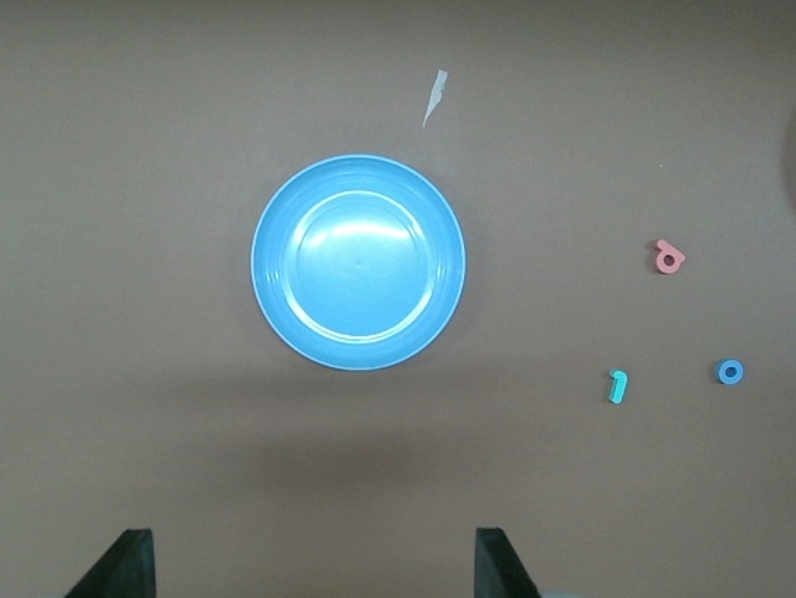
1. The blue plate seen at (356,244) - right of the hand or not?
Yes.
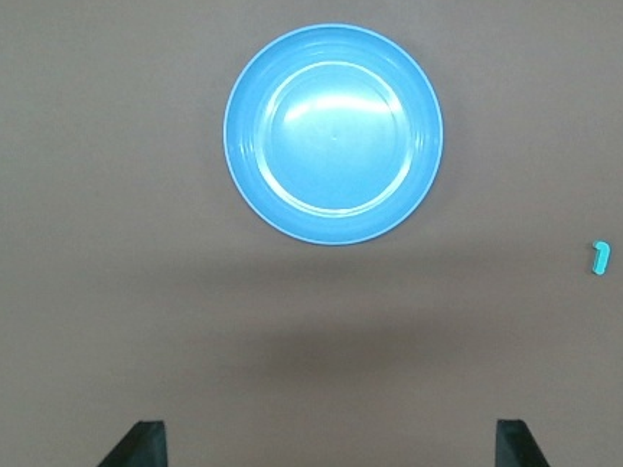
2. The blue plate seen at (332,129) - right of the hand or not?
No.
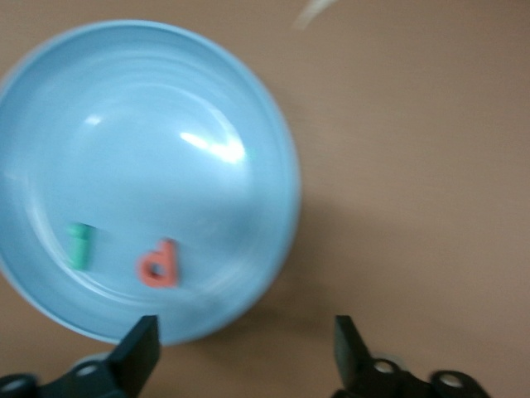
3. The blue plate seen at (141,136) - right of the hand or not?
No.
